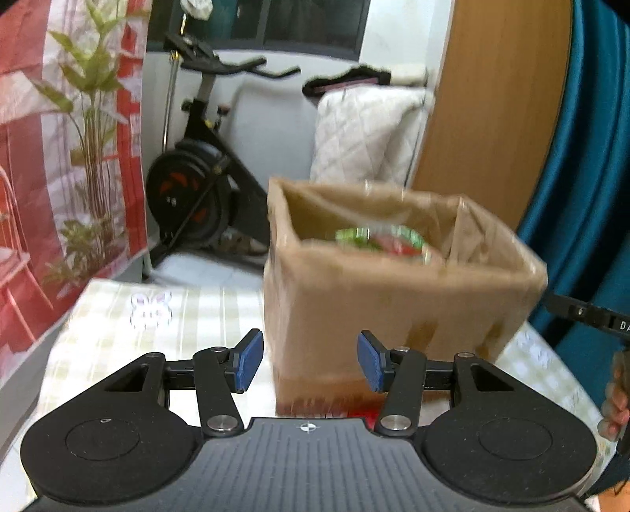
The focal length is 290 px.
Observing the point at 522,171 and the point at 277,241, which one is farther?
the point at 522,171

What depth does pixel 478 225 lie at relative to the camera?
1.207 ft

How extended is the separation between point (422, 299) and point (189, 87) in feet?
5.051

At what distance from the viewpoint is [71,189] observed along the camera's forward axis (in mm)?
617

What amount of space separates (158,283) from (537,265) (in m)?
1.285

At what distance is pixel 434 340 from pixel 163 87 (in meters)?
1.570

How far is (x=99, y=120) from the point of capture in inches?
24.43

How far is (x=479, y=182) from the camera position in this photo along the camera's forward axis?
59.6 centimetres

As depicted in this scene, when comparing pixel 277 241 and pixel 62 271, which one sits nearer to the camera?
pixel 277 241

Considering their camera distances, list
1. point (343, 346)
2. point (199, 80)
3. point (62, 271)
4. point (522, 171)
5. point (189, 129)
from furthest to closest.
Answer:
point (199, 80), point (189, 129), point (62, 271), point (522, 171), point (343, 346)

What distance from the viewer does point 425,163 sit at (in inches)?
24.28

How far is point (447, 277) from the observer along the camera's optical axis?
21.3 centimetres

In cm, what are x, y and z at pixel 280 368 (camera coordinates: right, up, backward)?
(-2.8, -9.3, -25.8)

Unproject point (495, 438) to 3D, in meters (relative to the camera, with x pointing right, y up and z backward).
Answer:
(0.041, -0.038, -0.047)

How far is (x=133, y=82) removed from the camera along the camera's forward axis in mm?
675

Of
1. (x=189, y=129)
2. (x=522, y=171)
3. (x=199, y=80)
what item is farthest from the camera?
(x=199, y=80)

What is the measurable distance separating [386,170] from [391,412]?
83.0 centimetres

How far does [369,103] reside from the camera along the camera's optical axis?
723mm

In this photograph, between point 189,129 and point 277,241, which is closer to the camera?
point 277,241

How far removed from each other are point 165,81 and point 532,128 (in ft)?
5.028

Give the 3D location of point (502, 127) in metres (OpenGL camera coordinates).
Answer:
(0.435, 0.315, -0.510)

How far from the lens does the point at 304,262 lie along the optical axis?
197 millimetres

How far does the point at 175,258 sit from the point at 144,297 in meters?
0.985
